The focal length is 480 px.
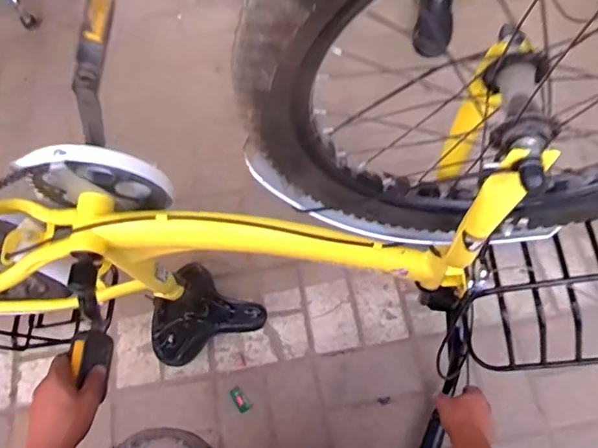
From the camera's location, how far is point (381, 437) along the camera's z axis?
88.9 centimetres

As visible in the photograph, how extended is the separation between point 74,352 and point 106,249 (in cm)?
15.9

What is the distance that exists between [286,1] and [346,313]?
792mm

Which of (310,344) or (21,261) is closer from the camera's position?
(21,261)

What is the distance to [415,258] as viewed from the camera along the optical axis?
620 millimetres

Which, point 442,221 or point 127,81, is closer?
point 442,221

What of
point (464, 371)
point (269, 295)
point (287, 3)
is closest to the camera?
point (287, 3)

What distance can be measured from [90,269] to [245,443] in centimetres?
52.2

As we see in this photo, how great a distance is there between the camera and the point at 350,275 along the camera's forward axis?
100.1 centimetres

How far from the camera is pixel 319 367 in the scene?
941 millimetres

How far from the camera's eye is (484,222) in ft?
1.325

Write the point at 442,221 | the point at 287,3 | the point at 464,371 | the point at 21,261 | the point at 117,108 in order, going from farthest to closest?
the point at 117,108 > the point at 464,371 > the point at 21,261 > the point at 442,221 > the point at 287,3

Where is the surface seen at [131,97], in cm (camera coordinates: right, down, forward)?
(-42.9, -32.4, 124.0)

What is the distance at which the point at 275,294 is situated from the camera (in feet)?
3.290

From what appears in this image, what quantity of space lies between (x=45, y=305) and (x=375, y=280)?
0.605 metres

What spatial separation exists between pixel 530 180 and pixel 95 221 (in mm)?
427

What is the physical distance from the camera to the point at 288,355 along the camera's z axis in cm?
96.0

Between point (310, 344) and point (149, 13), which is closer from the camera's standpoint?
point (310, 344)

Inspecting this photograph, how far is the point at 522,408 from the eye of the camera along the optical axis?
0.870 meters

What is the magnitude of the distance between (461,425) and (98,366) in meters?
0.464

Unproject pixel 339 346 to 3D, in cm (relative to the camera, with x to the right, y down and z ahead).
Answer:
(8.0, 24.1, 95.0)

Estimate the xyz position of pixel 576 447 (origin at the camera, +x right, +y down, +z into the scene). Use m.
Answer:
(0.496, 0.399, 0.866)

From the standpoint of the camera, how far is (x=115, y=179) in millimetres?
550
